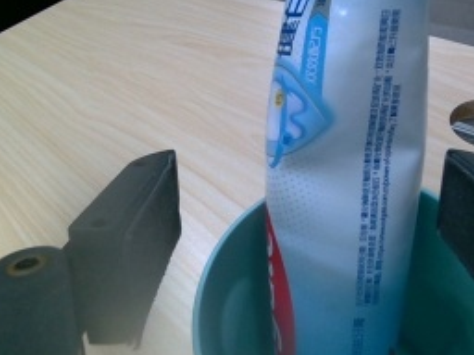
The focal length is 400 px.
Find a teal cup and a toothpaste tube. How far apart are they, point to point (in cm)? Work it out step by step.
Teal cup: at (458, 341), depth: about 13.6 cm
Toothpaste tube: at (347, 126), depth: about 10.3 cm
Offset in the image plane: about 8.4 cm
Depth offset = 13.6 - 10.3 = 3.3 cm
Total distance = sqrt(offset in the image plane^2 + depth offset^2) = sqrt(8.4^2 + 3.3^2) = 9.0 cm
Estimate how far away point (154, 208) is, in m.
0.082
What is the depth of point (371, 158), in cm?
10.7
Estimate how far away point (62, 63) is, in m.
0.428
